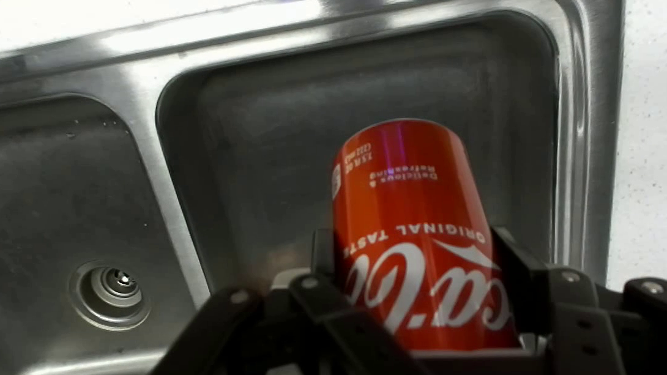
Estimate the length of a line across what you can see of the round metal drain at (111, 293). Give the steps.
Real size ≈ 9.6 cm
Edge pixels: (77, 312), (136, 281)
Size in the image = √((136 - 77)² + (312 - 281)²) = 67 px
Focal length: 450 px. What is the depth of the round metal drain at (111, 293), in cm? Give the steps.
Distance = focal length × real size / size in the image = 450 × 9.6 / 67 = 64.5 cm
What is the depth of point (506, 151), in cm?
50.8
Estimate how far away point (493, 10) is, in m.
0.355
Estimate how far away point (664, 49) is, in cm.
36.8
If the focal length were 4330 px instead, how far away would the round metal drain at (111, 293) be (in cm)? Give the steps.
Distance = focal length × real size / size in the image = 4330 × 9.6 / 67 = 620.4 cm
